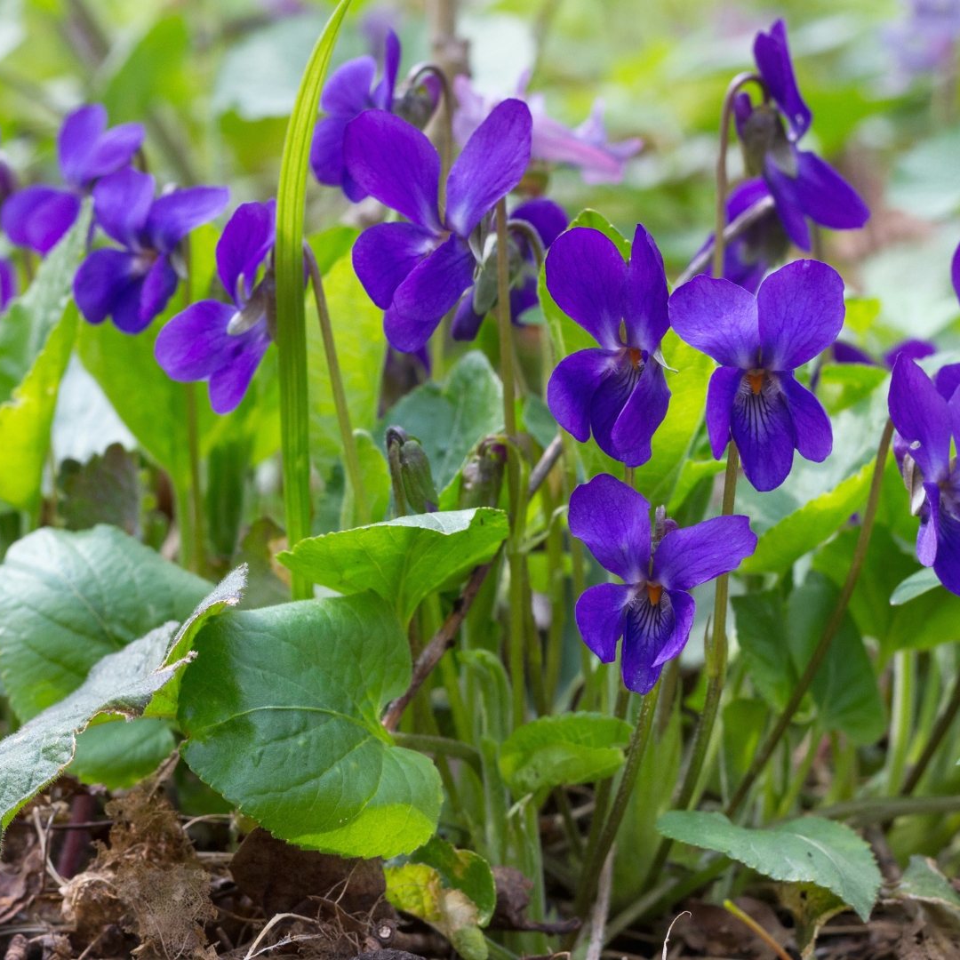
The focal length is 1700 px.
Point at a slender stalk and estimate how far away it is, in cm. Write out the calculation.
Pixel: (515, 496)
Opposite edges: (505, 198), (520, 721)
Apparent size = √((520 − 505)² + (721 − 198)²) = 523 px
True size ≈ 5.4 cm
Depth = focal length × true size ÷ apparent size = 1700 × 5.4 ÷ 523 = 17.6 cm
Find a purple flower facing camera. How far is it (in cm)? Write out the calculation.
Pixel: (646, 574)
Opposite edges: (636, 692), (648, 501)
Apparent size = √((648 − 636)² + (692 − 501)²) = 191 px
True size ≈ 1.7 cm
Depth = focal length × true size ÷ apparent size = 1700 × 1.7 ÷ 191 = 15.1 cm
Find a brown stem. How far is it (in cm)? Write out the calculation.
Pixel: (828, 628)
Opposite edges: (732, 815), (892, 422)
Apparent size = √((892 − 732)² + (815 − 422)²) = 424 px
True size ≈ 4.4 cm
Depth = focal length × true size ÷ apparent size = 1700 × 4.4 ÷ 424 = 17.6 cm
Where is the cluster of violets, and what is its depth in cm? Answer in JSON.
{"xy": [421, 296], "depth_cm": 15.6}
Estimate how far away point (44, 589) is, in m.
0.177
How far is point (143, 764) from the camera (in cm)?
17.5
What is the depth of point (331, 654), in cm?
16.1
